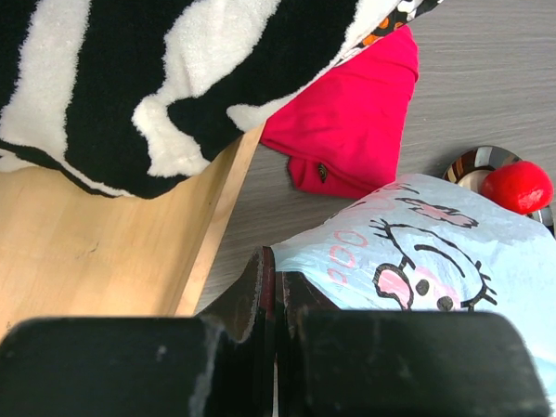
At what distance from the camera does the spot at pixel column 71, row 226 appear in cm?
The z-distance from the camera to the spot at pixel column 71, row 226 is 33.6 centimeters.
does the spot at pixel column 339, row 104 exceed 18 centimeters in distance from the camera
Write 1 for yes and 0 for no.
1
which of the spot at pixel column 104, row 249 and the spot at pixel column 178, row 65 does the camera see from farther away
In this photo, of the spot at pixel column 104, row 249 and the spot at pixel column 178, row 65, the more distant one is the spot at pixel column 104, row 249.
